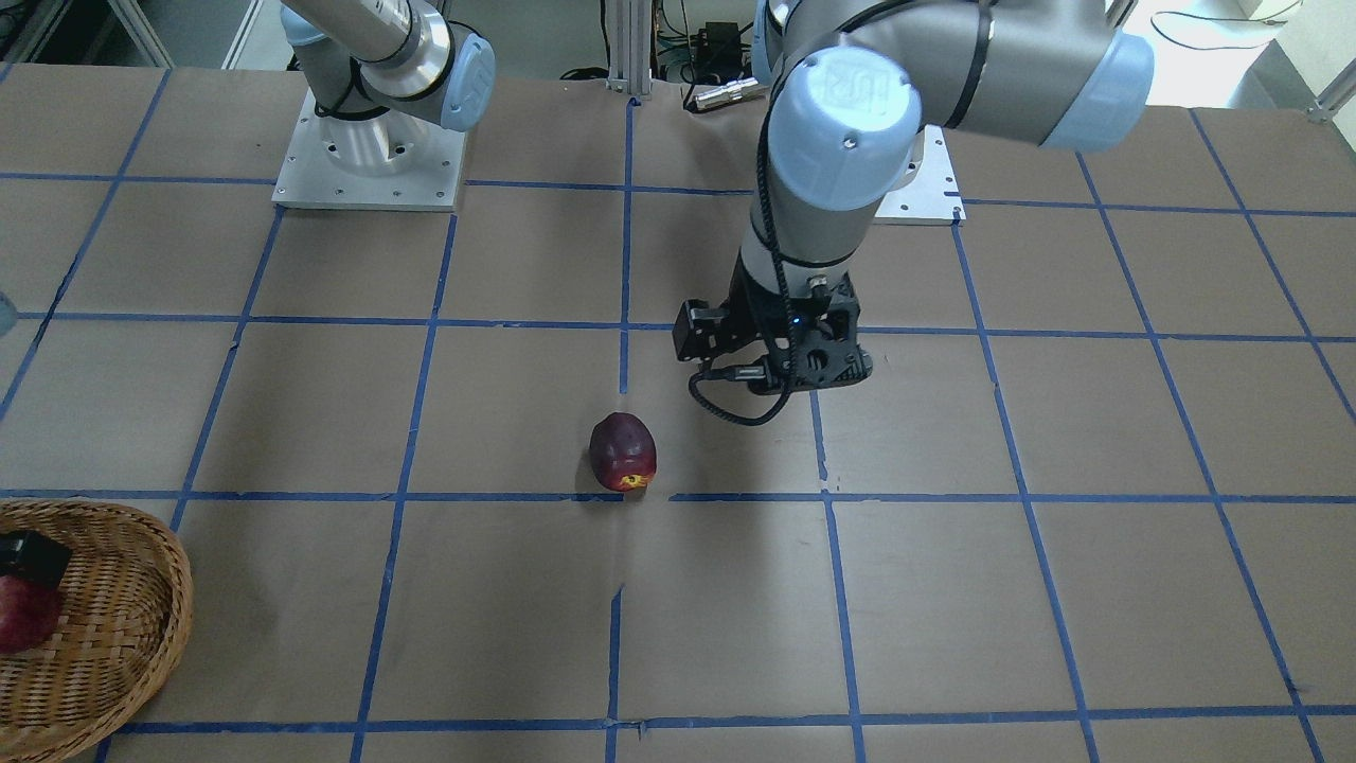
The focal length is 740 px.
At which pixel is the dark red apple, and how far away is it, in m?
(622, 447), 0.805 m
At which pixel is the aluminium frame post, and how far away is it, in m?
(628, 21), 1.090 m
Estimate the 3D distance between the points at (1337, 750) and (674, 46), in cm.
221.3
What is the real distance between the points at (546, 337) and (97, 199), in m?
0.68
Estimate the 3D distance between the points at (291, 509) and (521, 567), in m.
0.27
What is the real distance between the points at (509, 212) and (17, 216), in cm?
66.5
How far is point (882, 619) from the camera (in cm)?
79.9
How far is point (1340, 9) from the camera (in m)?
2.24
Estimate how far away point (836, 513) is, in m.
0.85
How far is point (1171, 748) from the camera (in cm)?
74.6
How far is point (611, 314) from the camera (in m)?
0.98
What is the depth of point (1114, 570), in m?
0.83
